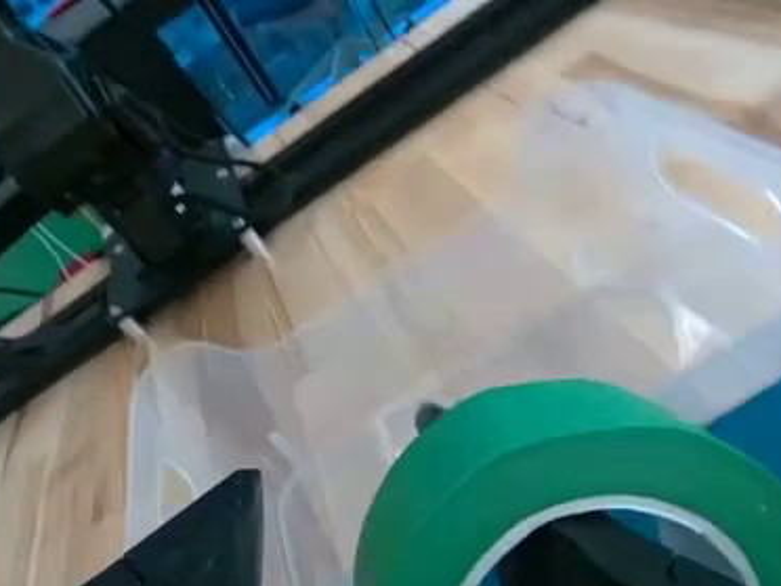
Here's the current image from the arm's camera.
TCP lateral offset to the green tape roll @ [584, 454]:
Right 0.02 m.
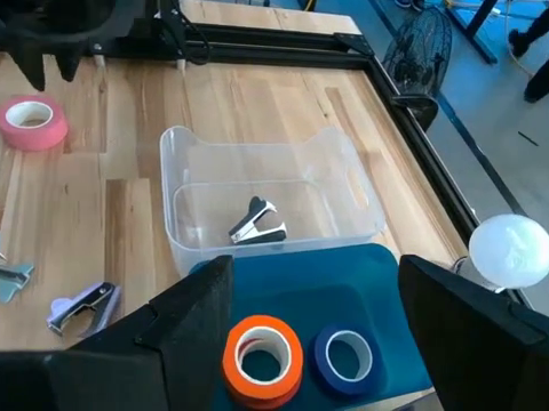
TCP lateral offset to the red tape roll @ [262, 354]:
Left 0.03 m.
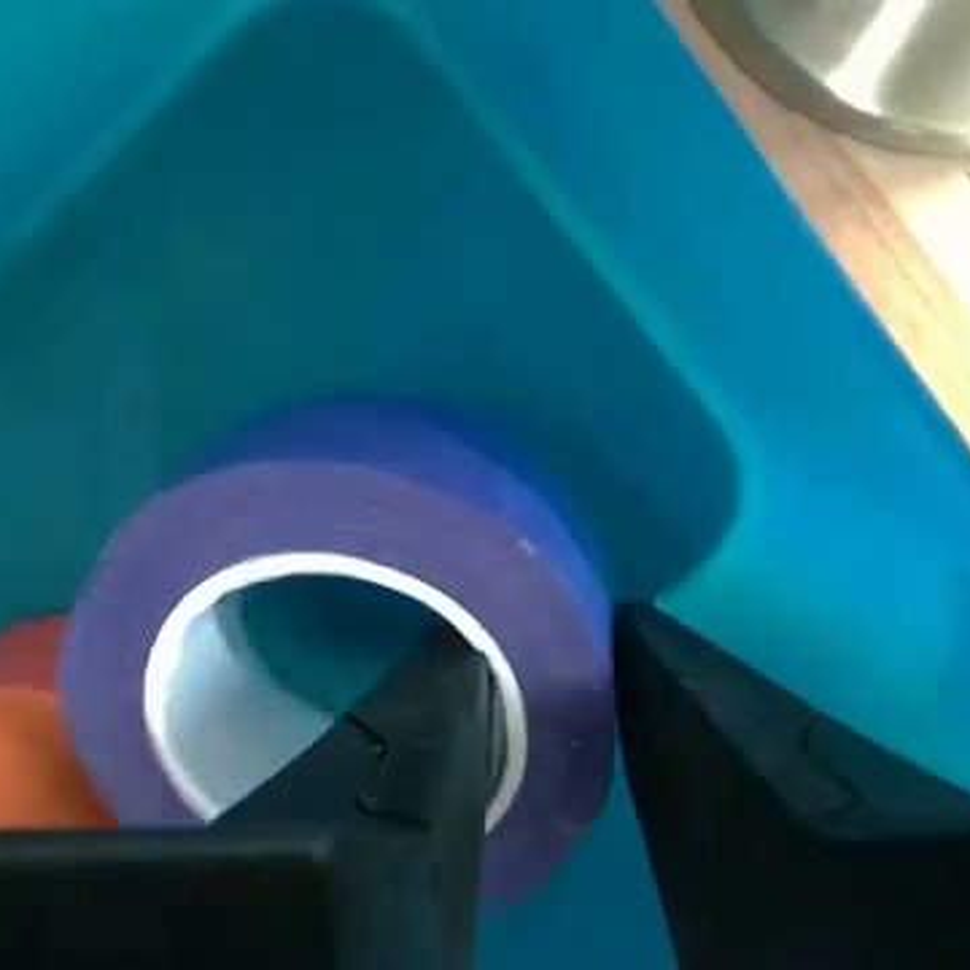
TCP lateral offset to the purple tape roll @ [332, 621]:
Left 0.03 m.
